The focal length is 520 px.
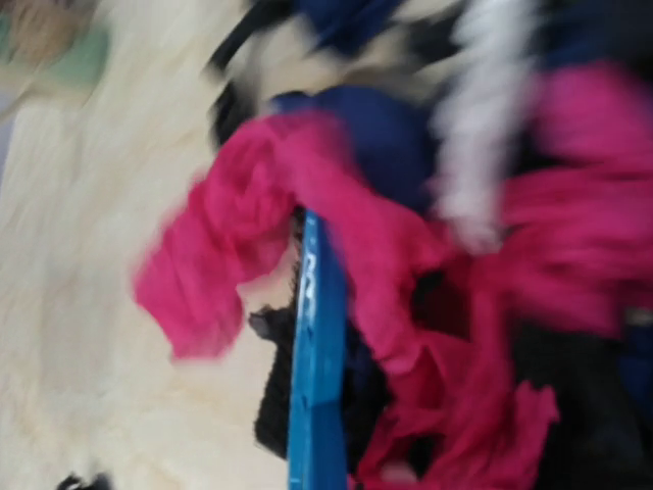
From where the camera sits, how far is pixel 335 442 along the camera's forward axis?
0.118 meters

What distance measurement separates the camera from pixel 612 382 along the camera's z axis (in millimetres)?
101

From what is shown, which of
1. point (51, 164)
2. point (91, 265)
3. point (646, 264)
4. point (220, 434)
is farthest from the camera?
point (51, 164)

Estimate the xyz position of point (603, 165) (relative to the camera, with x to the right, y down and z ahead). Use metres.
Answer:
(0.065, -0.018, 0.111)

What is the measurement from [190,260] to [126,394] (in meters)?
0.181

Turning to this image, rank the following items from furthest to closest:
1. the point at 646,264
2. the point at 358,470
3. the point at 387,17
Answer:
the point at 387,17, the point at 358,470, the point at 646,264

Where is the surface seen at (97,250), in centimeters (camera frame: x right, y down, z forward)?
(-14.9, 0.3, 33.0)

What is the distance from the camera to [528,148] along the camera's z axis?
124 mm

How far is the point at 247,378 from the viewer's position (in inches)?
8.42

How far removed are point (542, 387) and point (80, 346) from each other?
30.8 cm

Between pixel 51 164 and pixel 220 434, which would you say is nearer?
pixel 220 434

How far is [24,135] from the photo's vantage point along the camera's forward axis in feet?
1.665

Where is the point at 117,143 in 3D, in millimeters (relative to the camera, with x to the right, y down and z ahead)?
(-137, -69, 334)

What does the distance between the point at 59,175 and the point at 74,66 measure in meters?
0.094

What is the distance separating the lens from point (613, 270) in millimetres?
108

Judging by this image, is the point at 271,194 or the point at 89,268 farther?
the point at 89,268

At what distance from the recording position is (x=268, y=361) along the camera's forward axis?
8.14 inches

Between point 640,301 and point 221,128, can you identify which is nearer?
point 640,301

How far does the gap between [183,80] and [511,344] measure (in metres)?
0.241

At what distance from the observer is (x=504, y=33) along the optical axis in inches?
4.75

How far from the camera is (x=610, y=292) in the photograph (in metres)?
0.109

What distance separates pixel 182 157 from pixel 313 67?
97 millimetres

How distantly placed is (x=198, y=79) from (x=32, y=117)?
32.9 centimetres
